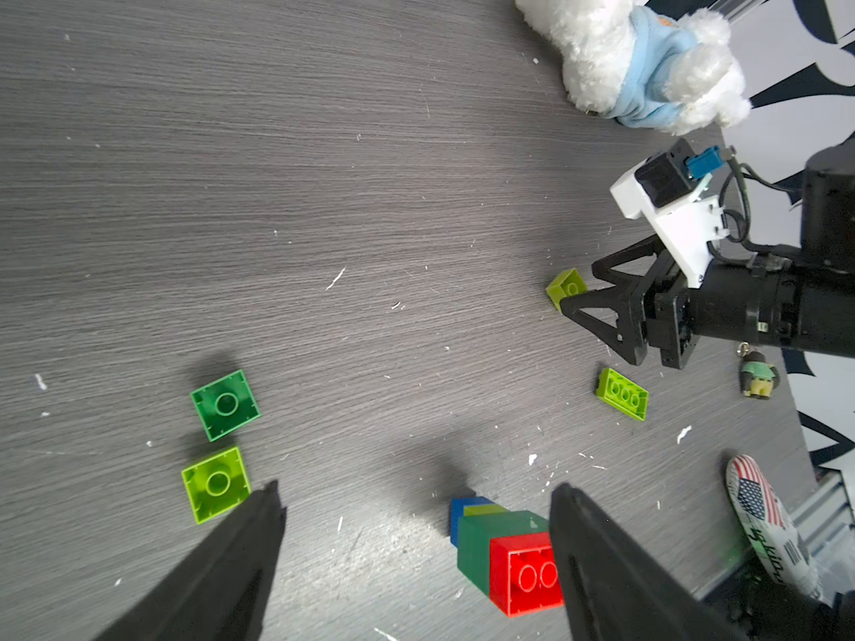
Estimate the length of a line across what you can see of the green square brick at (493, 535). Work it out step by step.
Actual size ≈ 5.2 cm
Opposite edges: (461, 571), (515, 512)
Apparent size = √((515 - 461)² + (571 - 512)²) = 80 px
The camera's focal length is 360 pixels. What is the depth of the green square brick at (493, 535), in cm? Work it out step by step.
Depth = focal length · actual size / apparent size = 360 · 5.2 / 80 = 23.4 cm
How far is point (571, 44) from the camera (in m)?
0.341
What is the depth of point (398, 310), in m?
0.308
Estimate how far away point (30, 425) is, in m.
0.206
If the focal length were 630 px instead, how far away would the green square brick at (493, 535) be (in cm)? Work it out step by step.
Depth = focal length · actual size / apparent size = 630 · 5.2 / 80 = 41.0 cm
